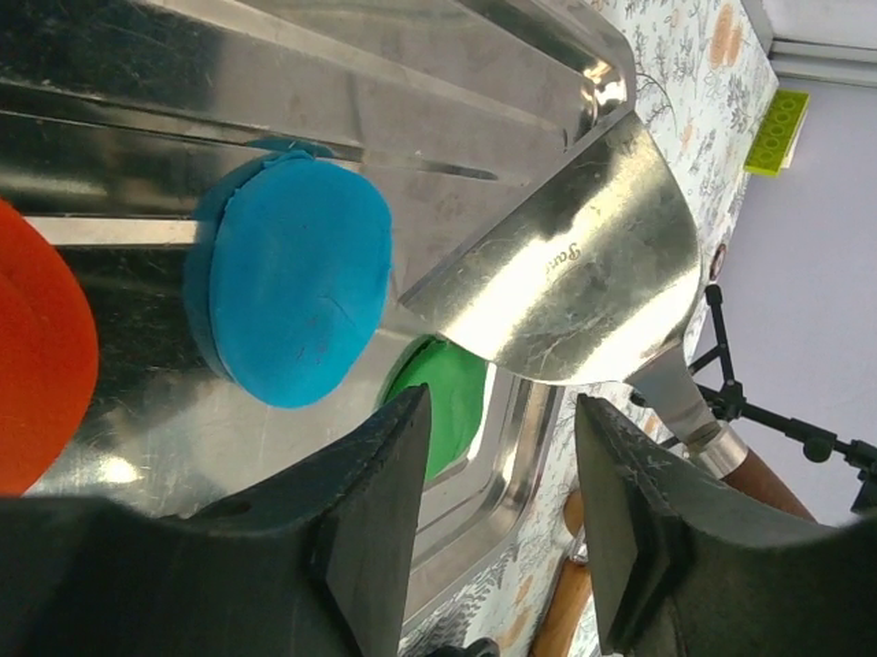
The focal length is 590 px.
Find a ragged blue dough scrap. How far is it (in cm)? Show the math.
Location: (300, 267)
Endpoints: (282, 407), (314, 159)
Apparent size = √((314 - 282)² + (407 - 159)²) = 250 px
Real size ≈ 6.4 cm
Depth = focal length × real size / apparent size = 590 × 6.4 / 250 = 15.1 cm
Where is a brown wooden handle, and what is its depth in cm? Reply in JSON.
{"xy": [574, 585], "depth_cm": 47.4}
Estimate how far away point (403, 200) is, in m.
0.177
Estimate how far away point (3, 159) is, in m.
0.094
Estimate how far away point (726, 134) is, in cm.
48.8
